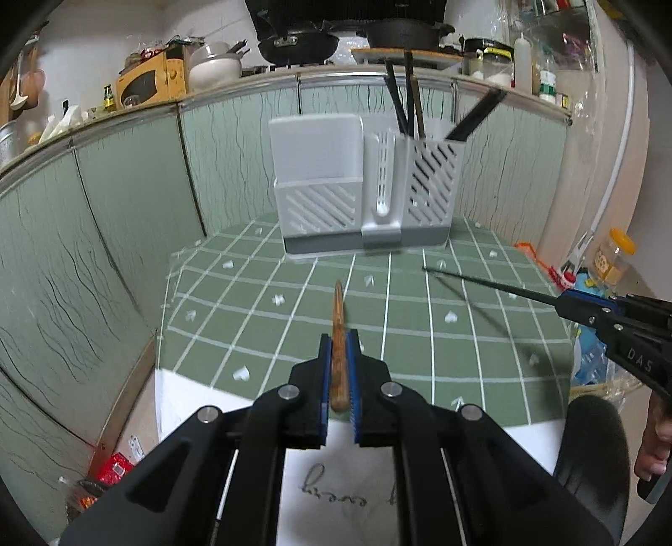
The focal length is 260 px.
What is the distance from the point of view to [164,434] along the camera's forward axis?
16.5 centimetres

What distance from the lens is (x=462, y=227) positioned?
16.59 inches

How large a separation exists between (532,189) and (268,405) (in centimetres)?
95.6

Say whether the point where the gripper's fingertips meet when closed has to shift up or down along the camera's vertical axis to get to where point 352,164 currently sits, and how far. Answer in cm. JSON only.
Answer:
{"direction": "up", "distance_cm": 17.1}

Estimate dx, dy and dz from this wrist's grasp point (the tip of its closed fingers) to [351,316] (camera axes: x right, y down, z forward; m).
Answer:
(0.017, 0.003, 0.139)

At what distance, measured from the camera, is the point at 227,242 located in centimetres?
39.0

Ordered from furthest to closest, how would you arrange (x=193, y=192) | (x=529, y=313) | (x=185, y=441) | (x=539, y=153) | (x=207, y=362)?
(x=193, y=192) > (x=539, y=153) > (x=529, y=313) > (x=207, y=362) > (x=185, y=441)

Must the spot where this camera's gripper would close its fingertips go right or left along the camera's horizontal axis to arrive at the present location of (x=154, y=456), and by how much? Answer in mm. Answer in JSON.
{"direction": "left", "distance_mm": 46}

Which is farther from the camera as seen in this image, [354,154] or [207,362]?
[354,154]

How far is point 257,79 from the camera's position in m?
0.576

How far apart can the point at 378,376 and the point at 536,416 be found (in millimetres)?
207

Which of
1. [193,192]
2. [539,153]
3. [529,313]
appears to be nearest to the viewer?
[529,313]

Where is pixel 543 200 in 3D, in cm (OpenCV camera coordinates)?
(72.7, -28.1, 65.5)

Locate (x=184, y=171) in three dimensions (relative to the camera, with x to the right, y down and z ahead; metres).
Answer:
(-0.560, -0.401, 0.775)

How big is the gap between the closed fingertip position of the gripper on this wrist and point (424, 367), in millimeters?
127

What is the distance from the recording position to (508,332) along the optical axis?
238 millimetres

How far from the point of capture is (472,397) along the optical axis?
18.9cm

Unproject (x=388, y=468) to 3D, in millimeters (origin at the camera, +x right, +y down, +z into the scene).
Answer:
(39, 138, 150)

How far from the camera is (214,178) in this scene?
80.3cm

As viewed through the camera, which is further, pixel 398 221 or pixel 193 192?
pixel 193 192

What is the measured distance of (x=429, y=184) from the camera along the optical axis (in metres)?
0.295

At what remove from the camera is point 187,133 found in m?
0.694

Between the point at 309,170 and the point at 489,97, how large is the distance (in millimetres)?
244

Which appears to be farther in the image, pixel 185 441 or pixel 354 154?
pixel 354 154

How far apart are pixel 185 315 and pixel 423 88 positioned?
0.768 m

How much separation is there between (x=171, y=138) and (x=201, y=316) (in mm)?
778

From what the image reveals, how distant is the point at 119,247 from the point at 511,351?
871 millimetres
